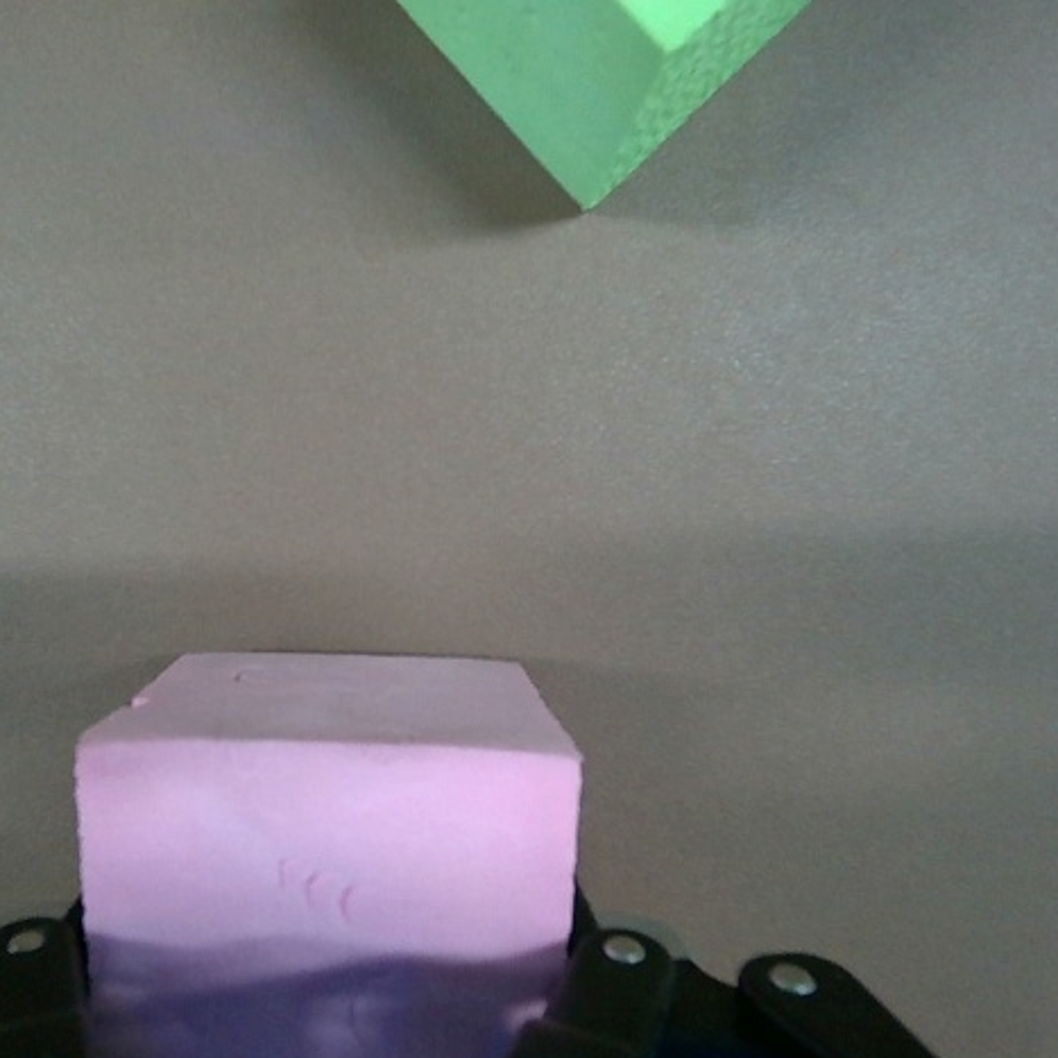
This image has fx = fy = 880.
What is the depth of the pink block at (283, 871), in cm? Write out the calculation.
Real span ≈ 6.1 cm
Endpoints: (82, 871), (574, 871)
Span in the image = 574 - 82 = 492 px
Distance = focal length · real span / span in the image = 880 · 6.1 / 492 = 10.9 cm
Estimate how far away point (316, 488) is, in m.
0.171
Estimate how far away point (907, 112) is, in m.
0.166
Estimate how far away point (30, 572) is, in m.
0.173
